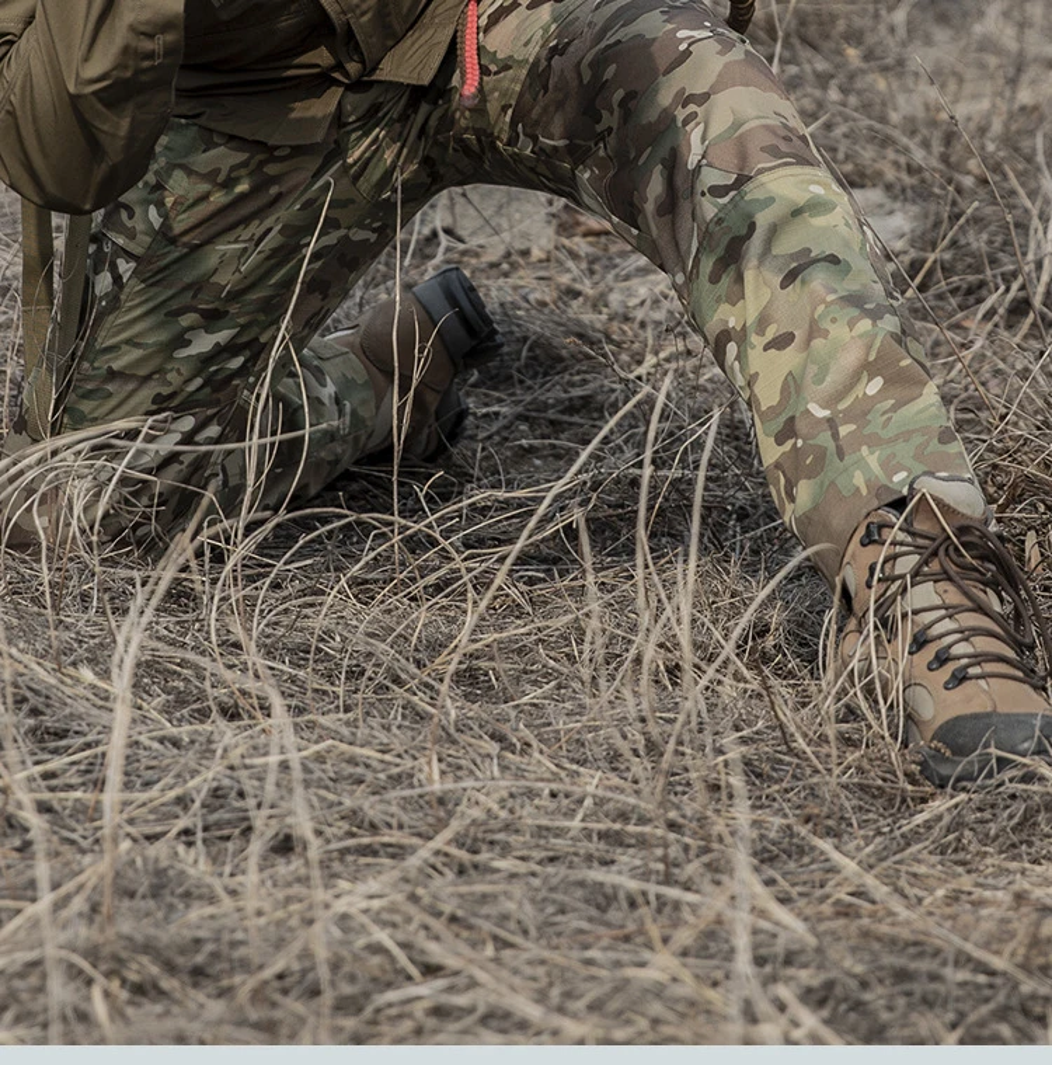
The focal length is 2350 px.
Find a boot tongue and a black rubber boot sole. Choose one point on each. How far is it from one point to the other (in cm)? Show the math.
Boot tongue: pixel (946, 503), depth ≈ 180.7 cm
Black rubber boot sole: pixel (459, 317), depth ≈ 235.0 cm
Gap in the image plane ≈ 43.5 cm
Depth gap = 235.0 - 180.7 = 54.3 cm
Distance = √(gap in the image plane² + depth gap²) = √(43.5² + 54.3²) = 69.6 cm
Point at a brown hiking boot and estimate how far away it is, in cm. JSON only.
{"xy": [422, 362], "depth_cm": 226.5}
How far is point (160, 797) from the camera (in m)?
1.68
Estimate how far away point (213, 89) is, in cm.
203.0
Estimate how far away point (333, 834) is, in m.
1.67
